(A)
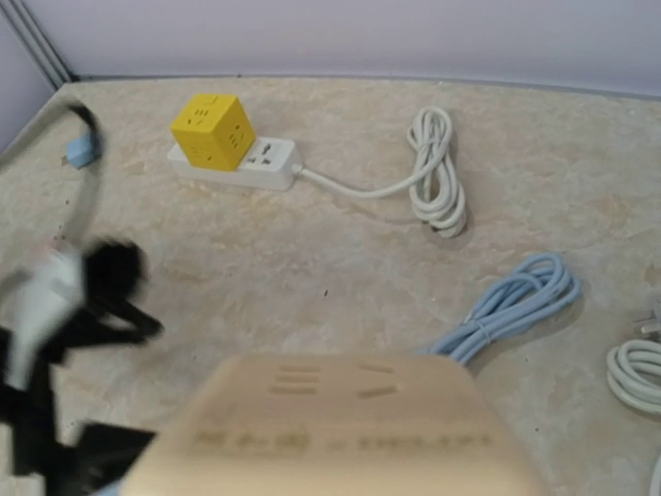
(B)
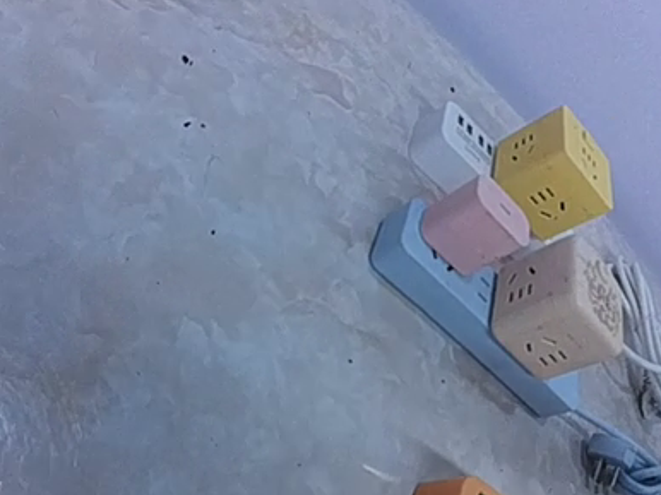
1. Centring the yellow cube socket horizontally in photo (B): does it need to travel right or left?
left
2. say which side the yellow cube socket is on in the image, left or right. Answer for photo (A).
left
